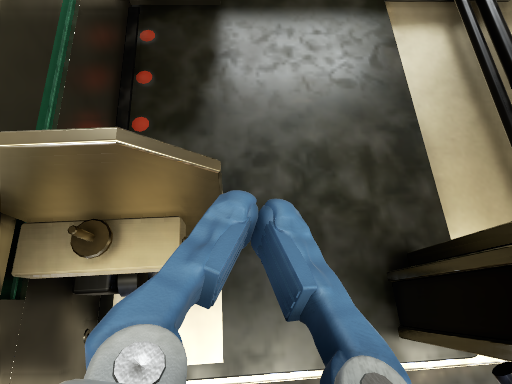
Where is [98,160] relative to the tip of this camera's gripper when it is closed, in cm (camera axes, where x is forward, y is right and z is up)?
(2.0, -7.3, 2.4)

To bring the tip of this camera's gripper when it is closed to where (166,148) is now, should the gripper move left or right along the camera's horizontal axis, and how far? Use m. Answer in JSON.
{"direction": "left", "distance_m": 0.042}

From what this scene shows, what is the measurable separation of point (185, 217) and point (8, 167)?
0.120 metres

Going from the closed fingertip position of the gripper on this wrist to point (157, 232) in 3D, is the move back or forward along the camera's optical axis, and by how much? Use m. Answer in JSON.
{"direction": "forward", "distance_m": 0.107}

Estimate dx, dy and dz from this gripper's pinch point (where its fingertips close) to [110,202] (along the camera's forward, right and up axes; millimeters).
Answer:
(76, -94, 3)

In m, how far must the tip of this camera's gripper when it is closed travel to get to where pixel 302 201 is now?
0.282

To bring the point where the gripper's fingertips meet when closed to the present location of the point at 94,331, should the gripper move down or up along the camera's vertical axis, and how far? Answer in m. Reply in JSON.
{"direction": "down", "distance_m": 0.019}

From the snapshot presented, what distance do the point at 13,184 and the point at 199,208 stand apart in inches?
4.22

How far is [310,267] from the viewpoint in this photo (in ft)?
0.309

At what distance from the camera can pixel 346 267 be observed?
1.219ft

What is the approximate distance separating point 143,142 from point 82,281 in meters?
0.218

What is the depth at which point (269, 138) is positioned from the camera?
0.428 m

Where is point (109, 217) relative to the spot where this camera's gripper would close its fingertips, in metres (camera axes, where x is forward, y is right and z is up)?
(0.107, -0.109, -0.010)

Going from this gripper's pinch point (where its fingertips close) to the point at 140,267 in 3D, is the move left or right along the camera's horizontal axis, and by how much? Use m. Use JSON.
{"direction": "left", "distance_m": 0.083}

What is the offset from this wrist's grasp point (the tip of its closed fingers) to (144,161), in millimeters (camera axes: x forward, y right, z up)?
(24, -53, 24)

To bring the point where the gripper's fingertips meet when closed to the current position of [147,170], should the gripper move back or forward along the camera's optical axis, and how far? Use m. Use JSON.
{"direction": "forward", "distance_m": 0.034}

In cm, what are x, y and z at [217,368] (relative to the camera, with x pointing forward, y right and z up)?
(32.8, -4.1, -18.9)

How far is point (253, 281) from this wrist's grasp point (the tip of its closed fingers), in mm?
257

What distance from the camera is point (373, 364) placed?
7.1 centimetres

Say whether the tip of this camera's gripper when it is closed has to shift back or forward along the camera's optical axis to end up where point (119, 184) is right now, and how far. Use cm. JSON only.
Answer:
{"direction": "forward", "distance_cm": 4.9}
